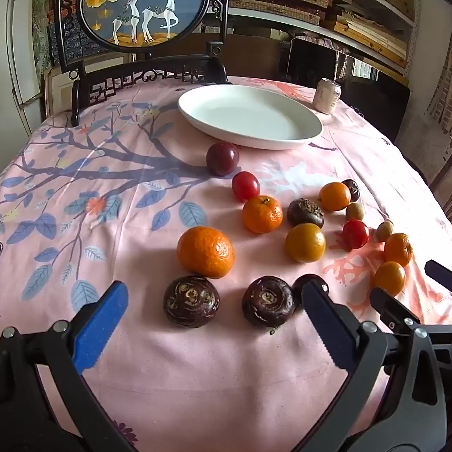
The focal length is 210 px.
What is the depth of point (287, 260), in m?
0.188
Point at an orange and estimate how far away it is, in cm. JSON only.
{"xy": [205, 250], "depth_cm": 14.6}
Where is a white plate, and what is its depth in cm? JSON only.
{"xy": [251, 116], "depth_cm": 36.5}
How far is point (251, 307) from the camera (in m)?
0.142
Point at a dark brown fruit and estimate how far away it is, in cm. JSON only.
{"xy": [191, 300], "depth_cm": 14.0}
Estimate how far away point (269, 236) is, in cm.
20.4
